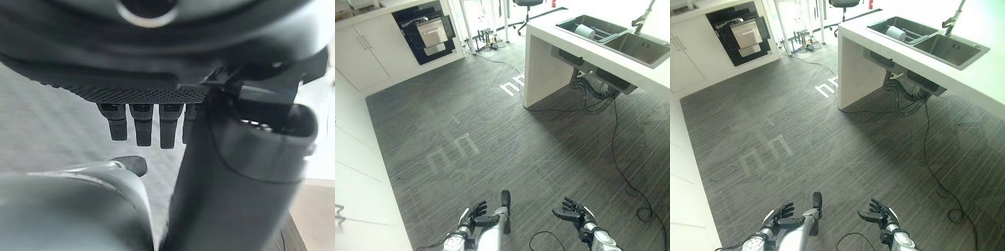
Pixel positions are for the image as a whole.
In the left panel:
Question: How far would I have to move to get from the spot at (7, 233) to the spot at (39, 150) in a straight line? Answer in cm.
Answer: 55.2

Question: What is the direct line distance between the spot at (292, 84) and the spot at (289, 199)? Answer in cm.
Answer: 3.8

Question: Does the spot at (289, 199) or the spot at (39, 150) sit farther from the camera?
Answer: spot at (39, 150)

Question: From the camera's point of view, which is nearer: the spot at (292, 84) or the spot at (48, 185)?
Answer: spot at (292, 84)

Question: For the log: distance between the spot at (48, 185) and the spot at (259, 207)? Answer in cm.
Answer: 8.7

Question: Check: the spot at (259, 207) nearer than 4 cm to camera?
Answer: No.

